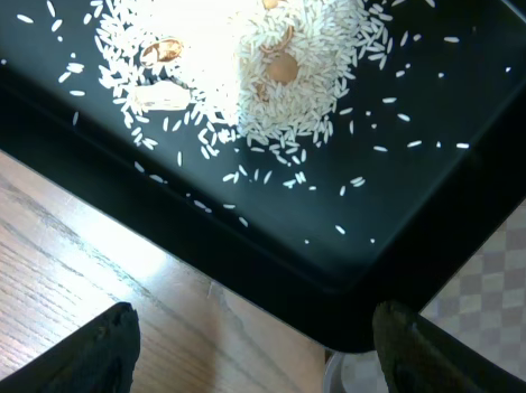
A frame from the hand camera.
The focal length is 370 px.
Input: fingertips to the black tray seen at 522,112, forward component along the gripper's axis only?
A: 0.059 m
B: 0.103 m
Output: B
Input: How big is the sideways gap from the hand to the black tray seen at 522,112, and which way?
A: left: 0.130 m
B: right: 0.130 m
Output: B
Input: Tool frame: the black tray seen at 522,112's up/down offset from the tool axis?
A: up: 0.030 m
B: down: 0.030 m
Output: A
